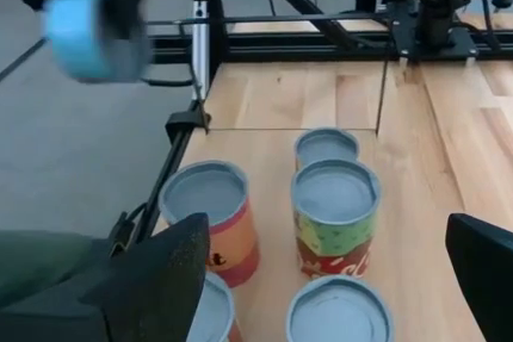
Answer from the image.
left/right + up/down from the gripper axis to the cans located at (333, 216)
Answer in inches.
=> right by 0.5, down by 2.9
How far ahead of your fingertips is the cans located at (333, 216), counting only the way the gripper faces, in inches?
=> 5.7
